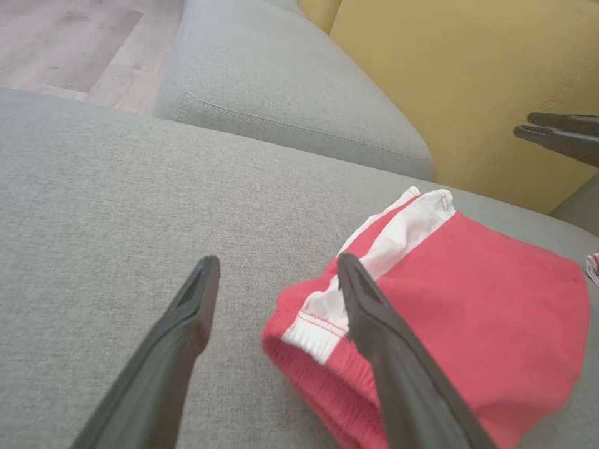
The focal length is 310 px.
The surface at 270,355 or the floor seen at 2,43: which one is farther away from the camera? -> floor seen at 2,43
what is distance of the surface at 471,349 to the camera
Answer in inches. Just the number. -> 6.8
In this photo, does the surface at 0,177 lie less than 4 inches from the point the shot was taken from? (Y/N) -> N
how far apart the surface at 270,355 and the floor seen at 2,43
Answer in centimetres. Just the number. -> 156.6
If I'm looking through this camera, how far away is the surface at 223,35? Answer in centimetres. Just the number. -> 67.1
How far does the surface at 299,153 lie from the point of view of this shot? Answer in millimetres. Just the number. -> 378
